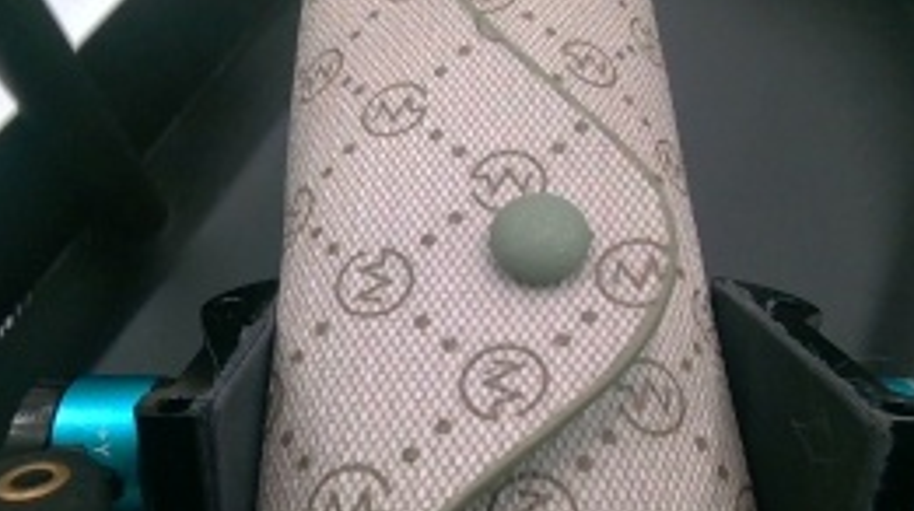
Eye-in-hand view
<question>checking depth order, the round grey snap @ (541, 243) or the black oval tray @ (887, 120) nearer the camera? Answer in JSON.</question>
<answer>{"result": "round grey snap"}</answer>
<question>How wide is the round grey snap @ (541, 243), so I know how far to open the claw (centimeters)? Answer in JSON.</question>
<answer>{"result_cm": 1.0}</answer>
<question>The small beige fabric pouch @ (499, 330) and the round grey snap @ (541, 243): distance (centimeters)? Answer in JSON.</question>
<answer>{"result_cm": 1.0}</answer>
